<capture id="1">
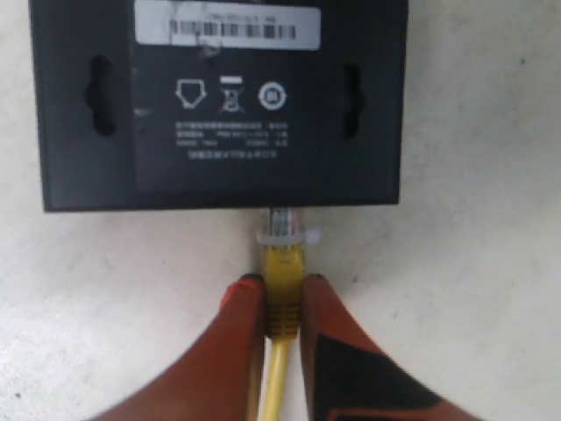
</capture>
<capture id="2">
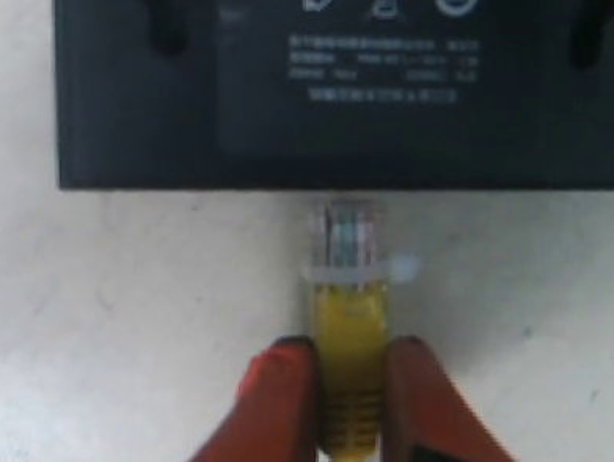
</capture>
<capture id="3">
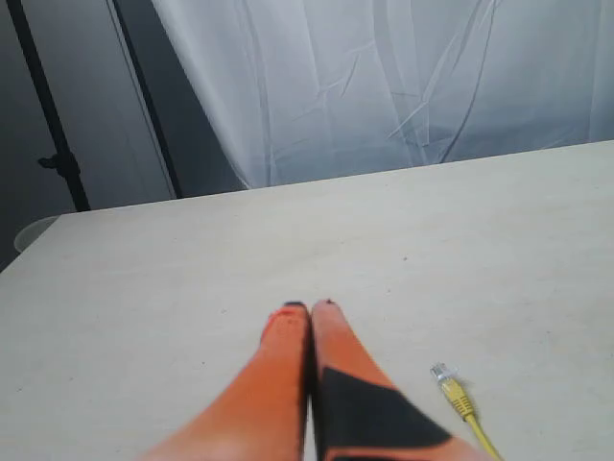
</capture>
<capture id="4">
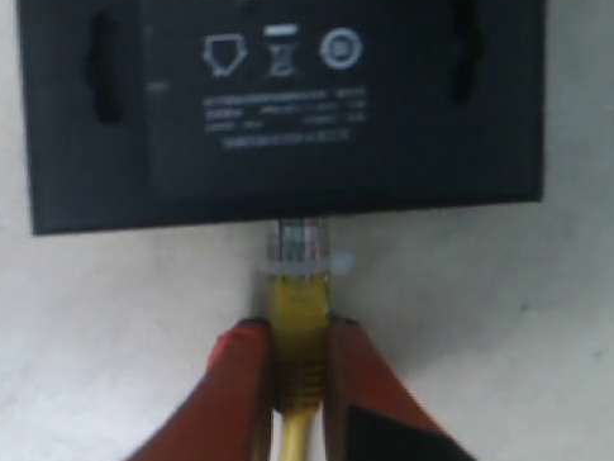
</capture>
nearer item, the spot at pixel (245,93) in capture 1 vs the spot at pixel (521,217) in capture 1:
the spot at pixel (245,93) in capture 1
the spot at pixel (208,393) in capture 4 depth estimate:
0.089 m
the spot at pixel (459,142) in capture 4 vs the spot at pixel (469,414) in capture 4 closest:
the spot at pixel (459,142) in capture 4
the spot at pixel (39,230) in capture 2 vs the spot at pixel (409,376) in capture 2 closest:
the spot at pixel (409,376) in capture 2
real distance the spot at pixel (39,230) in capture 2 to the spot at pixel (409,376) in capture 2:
0.065 m
